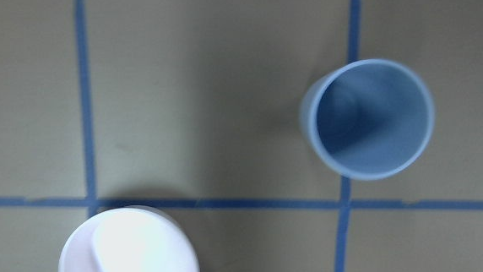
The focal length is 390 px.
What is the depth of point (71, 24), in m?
0.343
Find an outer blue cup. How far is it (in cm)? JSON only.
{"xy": [367, 114], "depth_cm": 33.9}
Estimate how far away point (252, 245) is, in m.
0.377
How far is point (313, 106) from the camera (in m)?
0.257
